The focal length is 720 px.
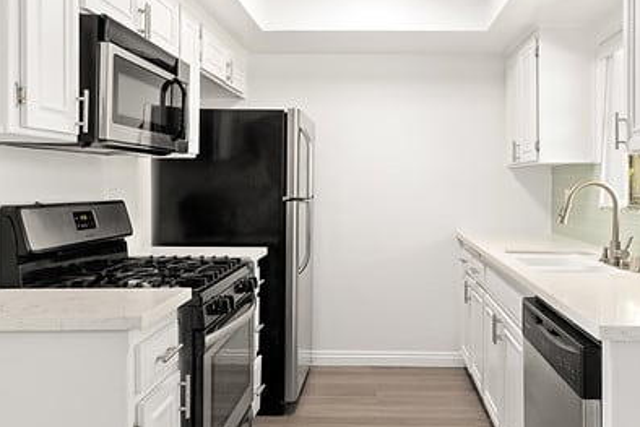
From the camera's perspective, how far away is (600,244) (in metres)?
3.97

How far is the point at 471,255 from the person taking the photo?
4.37 metres

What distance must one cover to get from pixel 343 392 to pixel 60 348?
9.29 feet

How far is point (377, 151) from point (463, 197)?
0.69 meters

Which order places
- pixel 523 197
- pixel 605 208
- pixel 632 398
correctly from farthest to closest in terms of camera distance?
pixel 523 197 > pixel 605 208 > pixel 632 398

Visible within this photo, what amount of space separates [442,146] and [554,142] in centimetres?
107

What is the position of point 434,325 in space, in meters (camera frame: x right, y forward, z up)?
(0.81, 5.09, -0.79)

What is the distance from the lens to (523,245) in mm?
3992

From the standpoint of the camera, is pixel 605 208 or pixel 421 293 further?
pixel 421 293

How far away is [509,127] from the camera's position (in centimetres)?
490

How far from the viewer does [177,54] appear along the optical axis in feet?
10.8

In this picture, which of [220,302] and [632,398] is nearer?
[632,398]

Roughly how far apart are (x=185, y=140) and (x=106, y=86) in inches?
36.2

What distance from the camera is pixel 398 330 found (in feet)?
16.8

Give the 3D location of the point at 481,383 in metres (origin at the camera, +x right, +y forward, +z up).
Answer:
(0.90, 3.98, -0.95)

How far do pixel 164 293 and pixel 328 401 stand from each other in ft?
7.55

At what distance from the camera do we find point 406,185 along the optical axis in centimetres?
510

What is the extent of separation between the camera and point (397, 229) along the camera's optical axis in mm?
5103

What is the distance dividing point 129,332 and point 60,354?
0.18 metres

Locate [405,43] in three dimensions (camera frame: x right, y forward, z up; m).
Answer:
(0.56, 4.70, 1.12)

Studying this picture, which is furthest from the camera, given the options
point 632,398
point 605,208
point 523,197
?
point 523,197

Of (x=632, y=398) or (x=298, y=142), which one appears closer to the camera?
(x=632, y=398)

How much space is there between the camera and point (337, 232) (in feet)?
16.8
